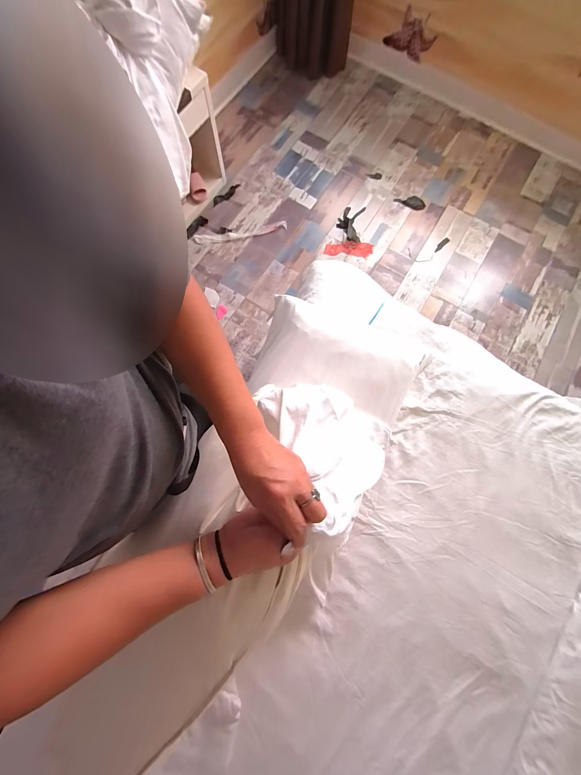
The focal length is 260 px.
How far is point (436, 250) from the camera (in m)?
1.512
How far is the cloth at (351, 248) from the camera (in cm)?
147.8
